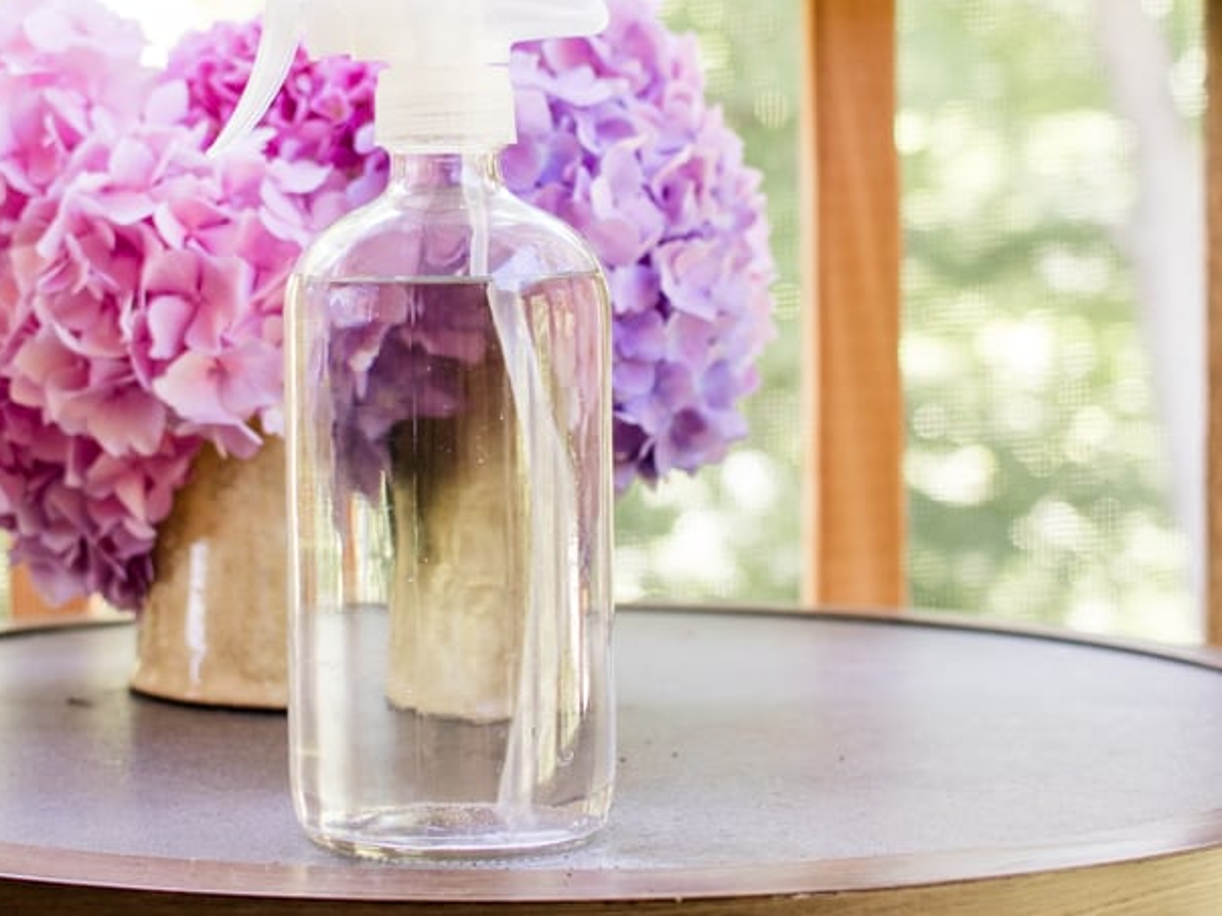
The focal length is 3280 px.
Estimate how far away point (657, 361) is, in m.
0.921
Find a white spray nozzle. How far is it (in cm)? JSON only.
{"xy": [402, 7], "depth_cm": 76.1}
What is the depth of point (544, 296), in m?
0.772
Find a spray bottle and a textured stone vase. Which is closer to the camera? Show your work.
Spray bottle: at (438, 402), depth ≈ 77.1 cm
Textured stone vase: at (219, 588), depth ≈ 93.9 cm
Compare the depths: 77.1 < 93.9
Answer: spray bottle
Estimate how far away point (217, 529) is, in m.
0.937
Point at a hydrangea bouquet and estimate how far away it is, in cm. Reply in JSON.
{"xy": [187, 260], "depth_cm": 88.3}
